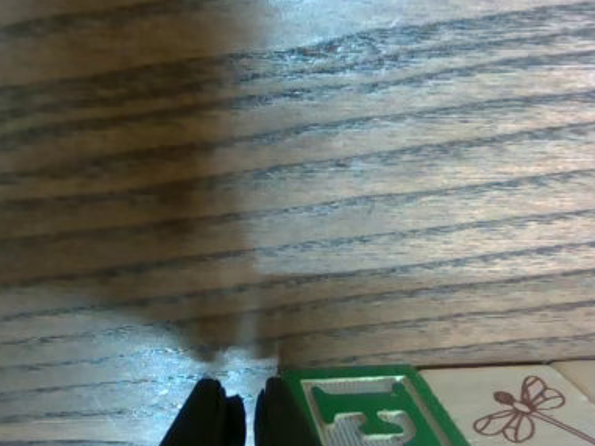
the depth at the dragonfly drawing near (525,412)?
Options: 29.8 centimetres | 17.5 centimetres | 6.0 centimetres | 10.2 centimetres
10.2 centimetres
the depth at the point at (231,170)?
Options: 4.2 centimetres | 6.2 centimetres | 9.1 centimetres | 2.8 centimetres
9.1 centimetres
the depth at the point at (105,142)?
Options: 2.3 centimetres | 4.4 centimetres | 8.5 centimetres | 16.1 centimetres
8.5 centimetres
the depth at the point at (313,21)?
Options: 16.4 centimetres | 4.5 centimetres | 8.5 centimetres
8.5 centimetres
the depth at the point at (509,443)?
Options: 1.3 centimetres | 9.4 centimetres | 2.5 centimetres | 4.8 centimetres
9.4 centimetres
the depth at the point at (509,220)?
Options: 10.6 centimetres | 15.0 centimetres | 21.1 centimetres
10.6 centimetres
